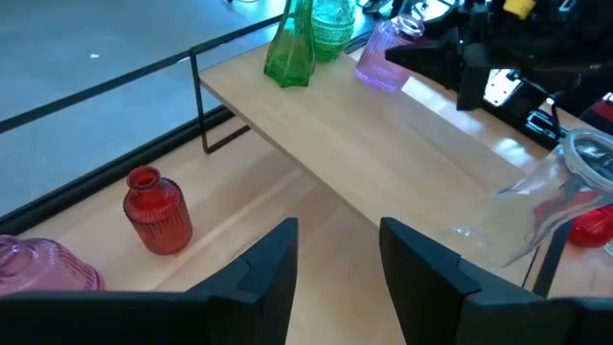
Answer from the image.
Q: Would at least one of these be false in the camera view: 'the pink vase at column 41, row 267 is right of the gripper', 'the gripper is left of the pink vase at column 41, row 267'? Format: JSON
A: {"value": "yes"}
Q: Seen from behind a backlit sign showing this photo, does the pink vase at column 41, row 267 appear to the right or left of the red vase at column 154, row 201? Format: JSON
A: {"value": "right"}
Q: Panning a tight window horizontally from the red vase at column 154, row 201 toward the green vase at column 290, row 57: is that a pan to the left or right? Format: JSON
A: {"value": "right"}
